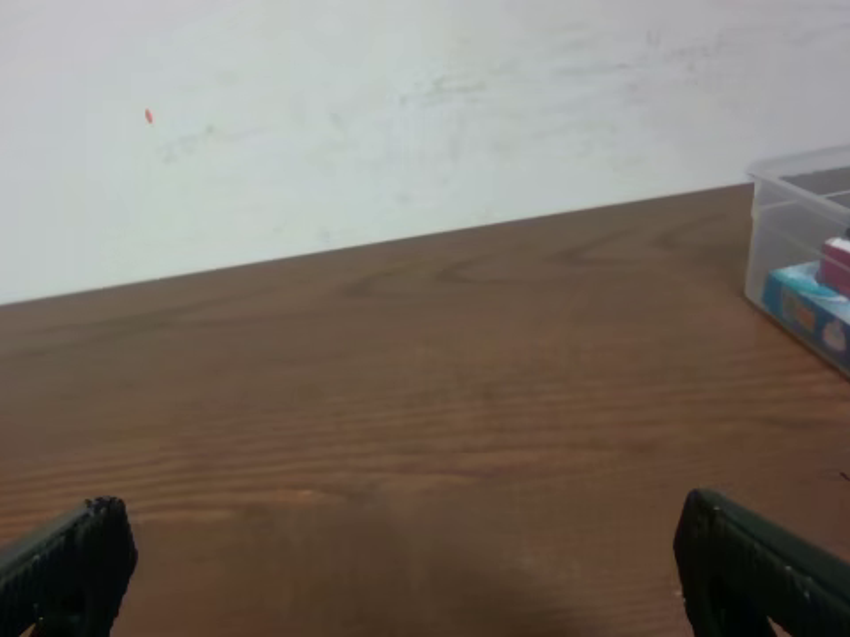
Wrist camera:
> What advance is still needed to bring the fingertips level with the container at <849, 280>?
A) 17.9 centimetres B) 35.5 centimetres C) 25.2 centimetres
C)
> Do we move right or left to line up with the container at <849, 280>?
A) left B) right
B)
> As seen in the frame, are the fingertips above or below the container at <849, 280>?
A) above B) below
B)
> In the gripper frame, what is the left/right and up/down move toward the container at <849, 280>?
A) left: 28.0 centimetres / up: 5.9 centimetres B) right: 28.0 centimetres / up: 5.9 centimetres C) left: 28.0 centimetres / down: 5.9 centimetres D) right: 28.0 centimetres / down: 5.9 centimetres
D)
